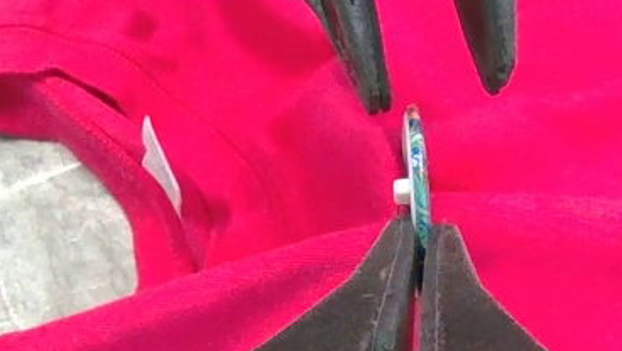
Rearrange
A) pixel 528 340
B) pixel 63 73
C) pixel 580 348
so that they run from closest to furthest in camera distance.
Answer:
1. pixel 528 340
2. pixel 580 348
3. pixel 63 73

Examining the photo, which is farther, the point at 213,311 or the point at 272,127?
the point at 272,127

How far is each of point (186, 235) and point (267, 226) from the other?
0.028 metres

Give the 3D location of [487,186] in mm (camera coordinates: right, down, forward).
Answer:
(67, 4, 271)

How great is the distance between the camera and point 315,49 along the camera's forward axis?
0.285 m

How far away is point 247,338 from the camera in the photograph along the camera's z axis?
0.218 meters

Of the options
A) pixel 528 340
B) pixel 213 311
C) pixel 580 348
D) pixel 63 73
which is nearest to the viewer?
pixel 528 340

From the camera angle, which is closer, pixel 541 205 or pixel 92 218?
pixel 541 205

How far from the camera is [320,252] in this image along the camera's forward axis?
0.213 m

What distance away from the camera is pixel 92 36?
28.2cm

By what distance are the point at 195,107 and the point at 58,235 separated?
0.213 ft

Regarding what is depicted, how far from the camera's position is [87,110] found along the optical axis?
0.267 meters

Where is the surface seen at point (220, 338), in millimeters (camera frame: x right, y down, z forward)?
(-24, 46, 216)

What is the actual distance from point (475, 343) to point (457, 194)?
0.182 metres

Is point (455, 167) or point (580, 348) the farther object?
point (455, 167)

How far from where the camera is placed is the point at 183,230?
0.256 m

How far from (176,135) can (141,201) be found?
2.8 centimetres

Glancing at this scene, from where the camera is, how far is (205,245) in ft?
0.823

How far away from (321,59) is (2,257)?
12.9 centimetres

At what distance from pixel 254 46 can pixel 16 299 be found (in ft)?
0.403

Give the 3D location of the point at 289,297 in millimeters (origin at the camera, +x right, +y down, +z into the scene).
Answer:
(-5, 35, 216)

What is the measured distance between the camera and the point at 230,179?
27.3 centimetres

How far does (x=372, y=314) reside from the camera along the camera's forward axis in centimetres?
9.6
